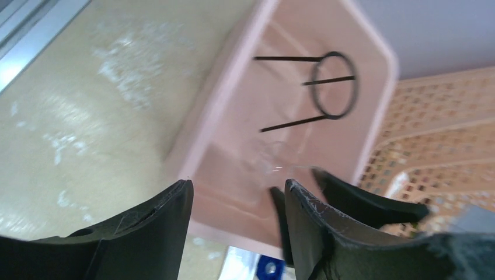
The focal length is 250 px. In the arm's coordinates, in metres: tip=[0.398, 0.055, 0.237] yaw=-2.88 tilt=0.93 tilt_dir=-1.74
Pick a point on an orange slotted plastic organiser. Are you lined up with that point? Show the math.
Orange slotted plastic organiser: at (432, 115)
Going straight down, the gripper lands at: (166, 158)
Error right in the picture ≈ 0.358 m
Error up in the picture ≈ 0.064 m
Picture right, in the arm's axes = (cos(yaw), sin(yaw)) = (cos(-2.88), sin(-2.88)) = (-0.966, -0.259)
Picture up, in the arm's axes = (-sin(yaw), cos(yaw)) = (0.259, -0.966)
Move = error right * picture right + error up * picture up = 0.358 * (-0.966, -0.259) + 0.064 * (0.259, -0.966) = (-0.329, -0.155) m
New position = tip + move = (0.398, 0.055) + (-0.329, -0.155) = (0.069, -0.100) m
Length of the move = sqrt((-0.329)^2 + (-0.155)^2) = 0.364 m
Lined up (within 0.02 m)? 0.364 >= 0.02, so no
